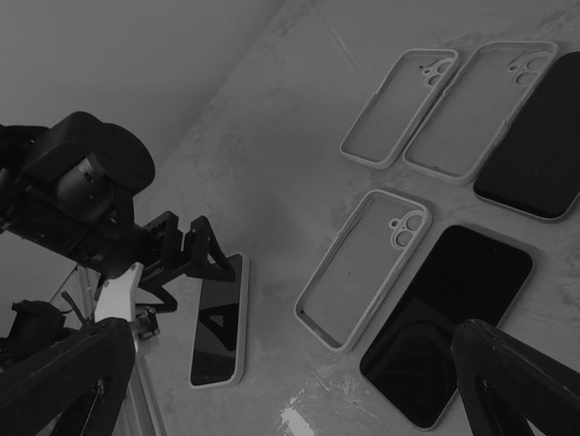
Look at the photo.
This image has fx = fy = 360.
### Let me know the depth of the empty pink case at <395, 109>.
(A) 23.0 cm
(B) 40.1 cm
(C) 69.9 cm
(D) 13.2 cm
B

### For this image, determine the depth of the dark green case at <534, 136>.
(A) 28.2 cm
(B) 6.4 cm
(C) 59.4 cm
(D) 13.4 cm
A

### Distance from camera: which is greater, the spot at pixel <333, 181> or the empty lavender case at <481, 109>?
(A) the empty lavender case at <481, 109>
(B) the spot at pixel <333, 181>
B

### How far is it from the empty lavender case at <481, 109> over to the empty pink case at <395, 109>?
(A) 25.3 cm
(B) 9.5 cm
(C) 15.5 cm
B

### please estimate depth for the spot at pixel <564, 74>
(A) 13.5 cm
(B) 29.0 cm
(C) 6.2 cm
B

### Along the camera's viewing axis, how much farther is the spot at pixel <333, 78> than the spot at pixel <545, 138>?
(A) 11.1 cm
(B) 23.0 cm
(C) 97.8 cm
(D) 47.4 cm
B

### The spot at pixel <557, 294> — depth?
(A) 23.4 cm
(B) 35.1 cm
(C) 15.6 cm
A

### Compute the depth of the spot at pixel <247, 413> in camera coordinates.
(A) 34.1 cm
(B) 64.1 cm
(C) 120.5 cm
A

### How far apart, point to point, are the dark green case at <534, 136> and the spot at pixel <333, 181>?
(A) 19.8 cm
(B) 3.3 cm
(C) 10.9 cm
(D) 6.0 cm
A

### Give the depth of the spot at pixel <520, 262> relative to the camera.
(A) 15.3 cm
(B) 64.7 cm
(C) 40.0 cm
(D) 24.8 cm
D

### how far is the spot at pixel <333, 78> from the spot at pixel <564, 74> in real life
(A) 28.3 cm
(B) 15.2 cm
A

